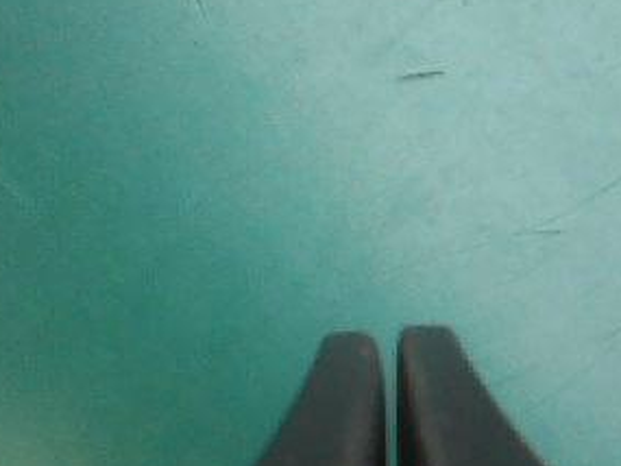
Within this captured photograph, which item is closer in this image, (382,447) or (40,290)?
(382,447)

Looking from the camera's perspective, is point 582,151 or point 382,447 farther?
point 582,151

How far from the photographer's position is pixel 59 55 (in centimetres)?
21.1

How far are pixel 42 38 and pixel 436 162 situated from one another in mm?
81

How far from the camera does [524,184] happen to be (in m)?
0.200

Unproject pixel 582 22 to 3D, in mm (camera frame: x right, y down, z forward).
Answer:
(52, -40, 202)

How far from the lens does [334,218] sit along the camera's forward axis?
203mm

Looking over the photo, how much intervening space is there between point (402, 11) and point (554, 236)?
5.2 centimetres

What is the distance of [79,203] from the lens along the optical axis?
0.683 feet

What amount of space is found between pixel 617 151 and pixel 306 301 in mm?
65

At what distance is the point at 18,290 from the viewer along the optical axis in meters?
0.208

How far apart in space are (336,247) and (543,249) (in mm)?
38

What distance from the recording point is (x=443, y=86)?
203mm

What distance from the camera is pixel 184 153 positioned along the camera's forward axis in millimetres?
207

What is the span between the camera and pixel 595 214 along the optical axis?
0.198 meters

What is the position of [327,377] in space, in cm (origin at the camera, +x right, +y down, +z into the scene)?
(0.2, 1.4, 10.6)

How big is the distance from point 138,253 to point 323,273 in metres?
0.035

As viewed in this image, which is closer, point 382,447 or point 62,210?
point 382,447

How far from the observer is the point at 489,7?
0.204 metres

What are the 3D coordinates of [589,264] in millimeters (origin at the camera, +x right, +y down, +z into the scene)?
(51, 6, 197)

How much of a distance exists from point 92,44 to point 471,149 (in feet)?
0.251
